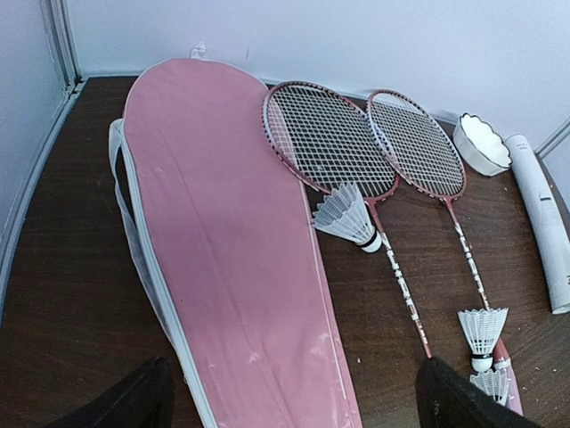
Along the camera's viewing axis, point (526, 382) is 0.299 meters out.
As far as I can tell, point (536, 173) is 0.462 meters from the camera.
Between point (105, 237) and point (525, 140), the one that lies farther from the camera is point (525, 140).
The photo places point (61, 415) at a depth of 0.173 meters.
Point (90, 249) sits 0.257 meters from the camera.
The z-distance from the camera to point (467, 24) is 0.386 meters.
